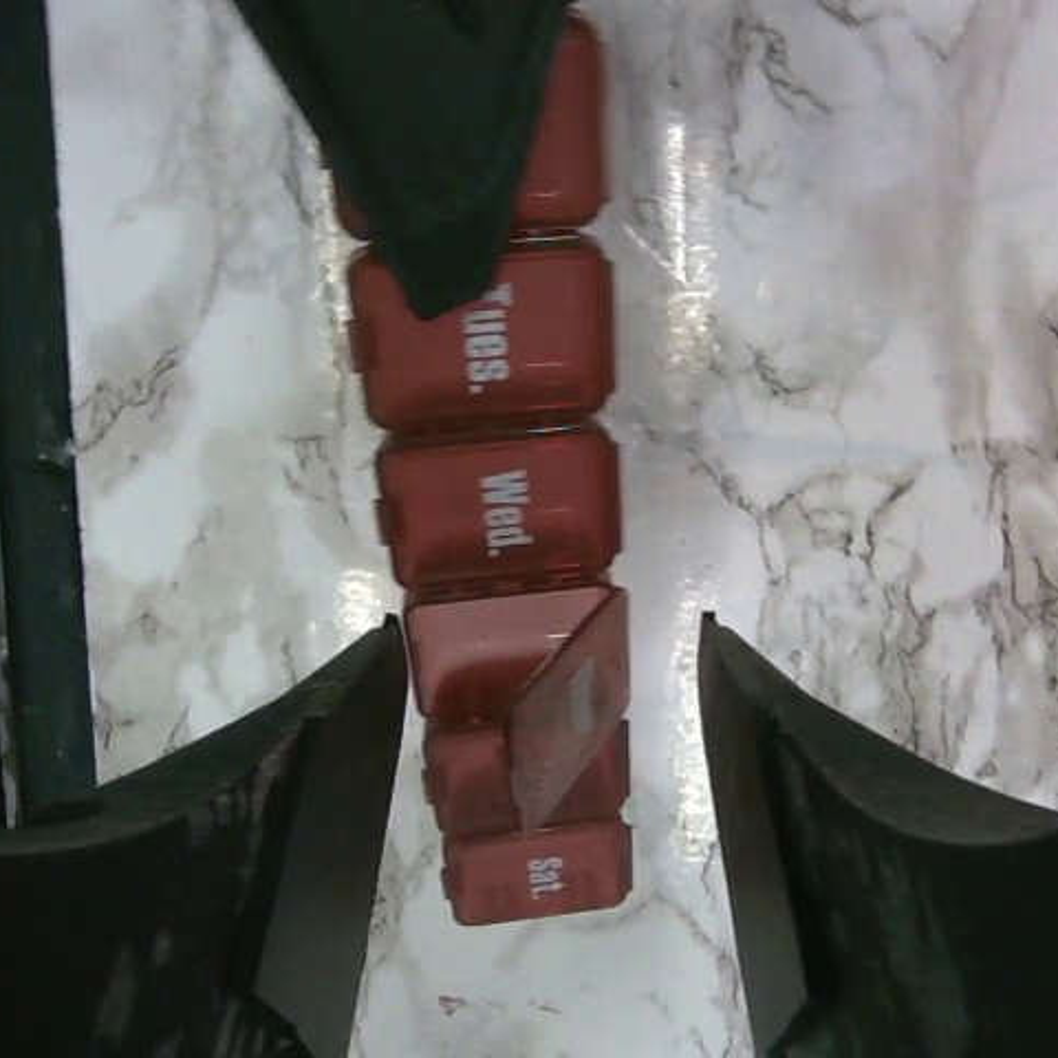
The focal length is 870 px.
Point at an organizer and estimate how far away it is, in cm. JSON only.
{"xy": [499, 468], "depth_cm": 14.0}
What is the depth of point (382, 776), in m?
0.131
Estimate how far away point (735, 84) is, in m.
0.239
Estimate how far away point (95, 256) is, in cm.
24.5
